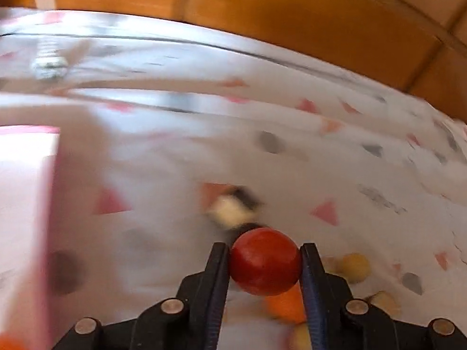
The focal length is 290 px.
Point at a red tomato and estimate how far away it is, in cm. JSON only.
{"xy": [266, 260], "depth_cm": 10.8}
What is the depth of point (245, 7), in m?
0.326
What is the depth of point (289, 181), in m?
0.266
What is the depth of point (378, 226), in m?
0.278
